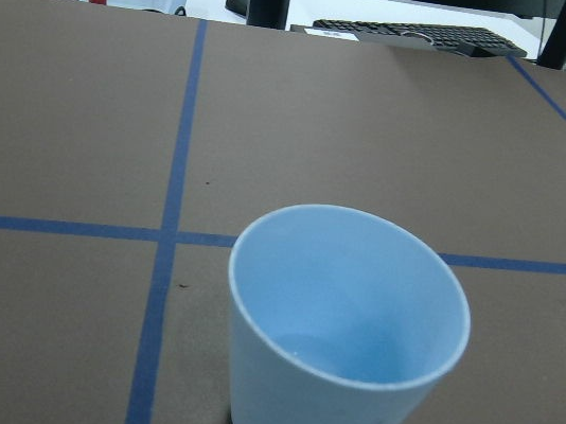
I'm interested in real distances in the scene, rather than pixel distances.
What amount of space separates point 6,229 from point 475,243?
278mm

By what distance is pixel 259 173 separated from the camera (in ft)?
1.115

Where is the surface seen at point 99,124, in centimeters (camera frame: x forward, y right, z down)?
(35.8, -13.6, -6.5)

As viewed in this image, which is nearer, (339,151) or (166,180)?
(166,180)

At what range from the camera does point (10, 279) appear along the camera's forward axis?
23.1 centimetres

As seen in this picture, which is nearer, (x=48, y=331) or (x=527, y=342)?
(x=48, y=331)

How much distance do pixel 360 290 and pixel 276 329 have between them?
0.144ft

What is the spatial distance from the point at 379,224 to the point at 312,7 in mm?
995

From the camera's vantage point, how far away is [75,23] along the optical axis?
0.510 metres

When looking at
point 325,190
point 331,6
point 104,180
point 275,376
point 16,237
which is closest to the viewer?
point 275,376

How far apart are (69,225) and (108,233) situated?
0.023 meters

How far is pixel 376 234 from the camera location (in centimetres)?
18.1

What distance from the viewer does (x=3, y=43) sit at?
441 mm

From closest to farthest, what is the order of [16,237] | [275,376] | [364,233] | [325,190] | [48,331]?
[275,376] < [364,233] < [48,331] < [16,237] < [325,190]

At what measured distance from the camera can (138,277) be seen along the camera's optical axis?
0.246 metres

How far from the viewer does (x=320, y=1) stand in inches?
43.86

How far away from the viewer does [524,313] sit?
0.900 ft

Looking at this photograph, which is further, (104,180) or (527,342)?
(104,180)

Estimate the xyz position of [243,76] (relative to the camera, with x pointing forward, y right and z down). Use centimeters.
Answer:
(46.9, -3.8, -13.0)

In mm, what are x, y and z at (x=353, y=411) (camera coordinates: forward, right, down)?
(140, 20, 57)

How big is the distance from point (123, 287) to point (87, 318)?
24 millimetres

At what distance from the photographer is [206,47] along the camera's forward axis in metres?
0.514

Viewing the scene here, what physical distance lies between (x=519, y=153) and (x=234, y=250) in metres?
0.359
